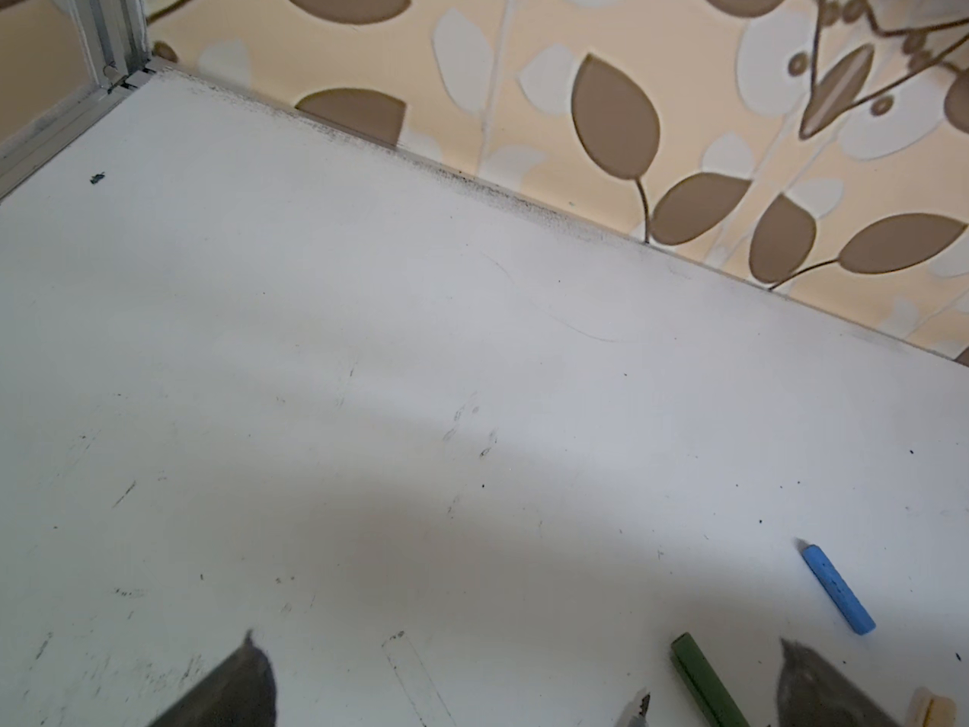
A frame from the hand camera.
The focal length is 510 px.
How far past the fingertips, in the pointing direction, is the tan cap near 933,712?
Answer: The tan cap near 933,712 is 13.5cm ahead.
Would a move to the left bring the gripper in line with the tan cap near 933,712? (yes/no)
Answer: no
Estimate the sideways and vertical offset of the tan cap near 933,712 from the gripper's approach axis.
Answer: Move 25.6cm to the right and 22.6cm down.
